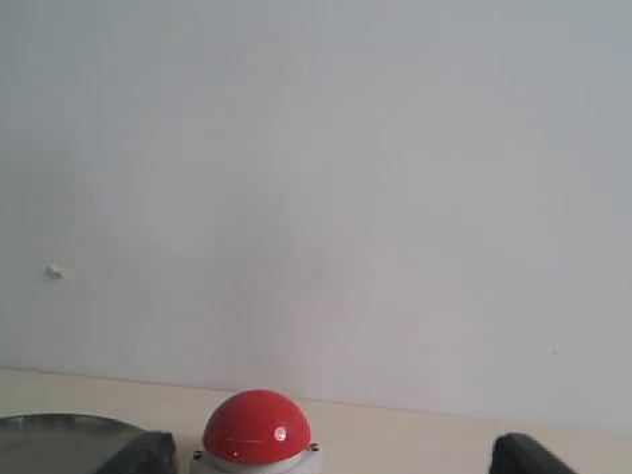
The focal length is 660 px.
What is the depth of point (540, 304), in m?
0.649
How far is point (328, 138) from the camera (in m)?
0.643
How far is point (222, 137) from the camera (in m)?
0.663
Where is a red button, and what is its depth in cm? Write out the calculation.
Pixel: (259, 426)
Edge pixels: (205, 427), (309, 427)
Span in the image = 309 − 205 = 104 px
Actual span ≈ 8.5 cm
Depth = focal length × actual span ÷ span in the image = 660 × 8.5 ÷ 104 = 53.9 cm
